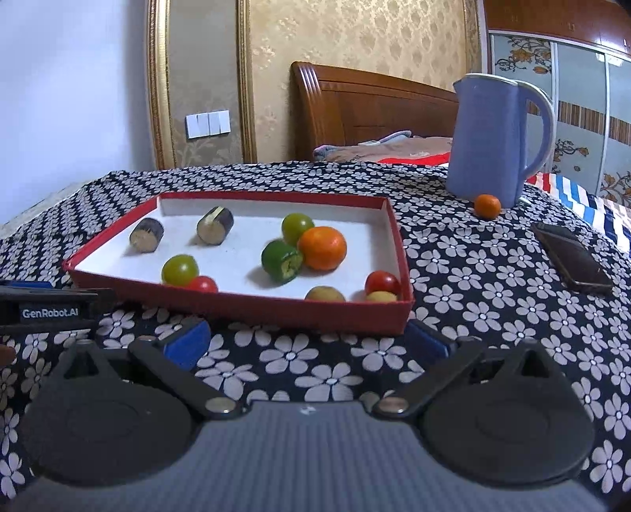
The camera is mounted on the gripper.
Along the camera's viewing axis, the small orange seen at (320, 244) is 257mm out.
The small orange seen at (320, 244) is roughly 44mm across.
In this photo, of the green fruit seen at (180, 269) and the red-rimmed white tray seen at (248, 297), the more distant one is the green fruit.
